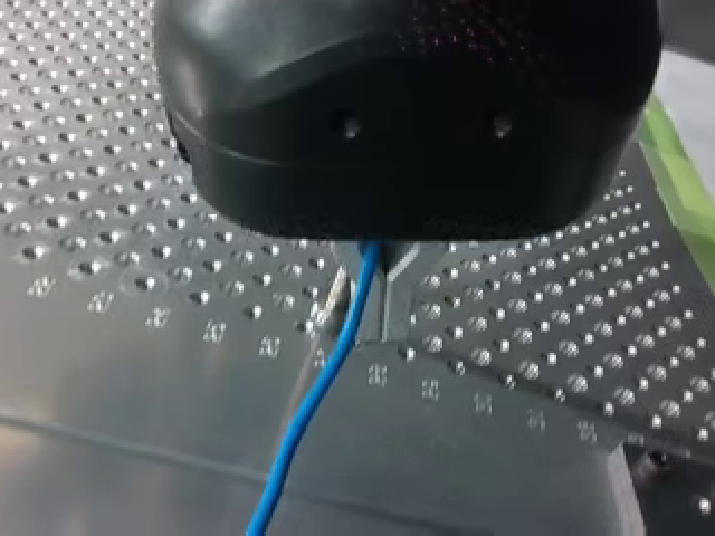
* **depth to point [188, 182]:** 30 cm
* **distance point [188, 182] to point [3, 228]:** 8 cm
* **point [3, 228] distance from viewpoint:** 24 cm
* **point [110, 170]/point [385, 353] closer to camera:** point [385, 353]
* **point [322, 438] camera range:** 21 cm
